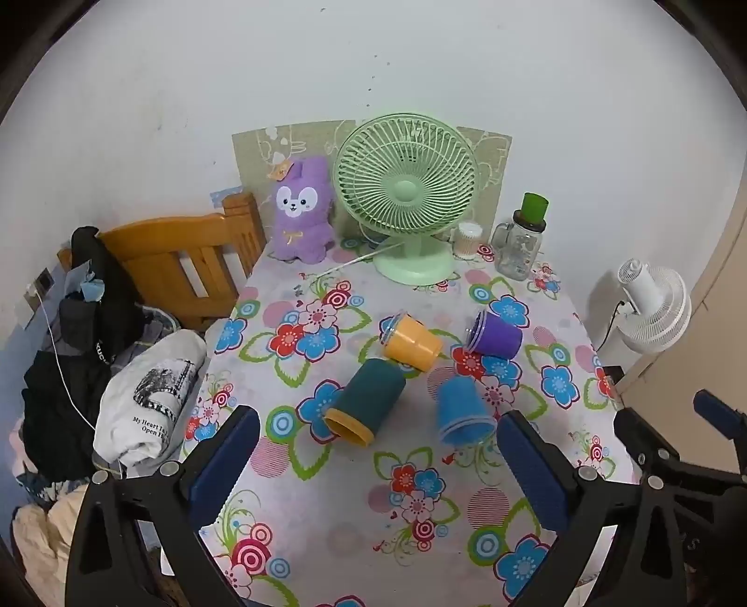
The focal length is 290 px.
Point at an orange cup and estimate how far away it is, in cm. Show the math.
Pixel: (408, 342)
Edges: (387, 329), (437, 357)
Apparent size = sqrt((437 - 387)^2 + (357 - 329)^2) = 57 px
Real size ≈ 8.0 cm
Distance = focal length * real size / apparent size = 290 * 8.0 / 57 = 40.7 cm
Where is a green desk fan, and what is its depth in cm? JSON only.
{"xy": [405, 171], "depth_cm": 34.8}
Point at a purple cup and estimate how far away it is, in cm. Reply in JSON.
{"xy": [491, 335], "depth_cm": 39.4}
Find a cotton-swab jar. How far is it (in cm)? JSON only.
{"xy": [468, 232], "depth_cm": 56.9}
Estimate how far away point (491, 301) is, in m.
0.526
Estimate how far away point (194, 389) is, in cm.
55.6
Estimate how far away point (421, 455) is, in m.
0.339
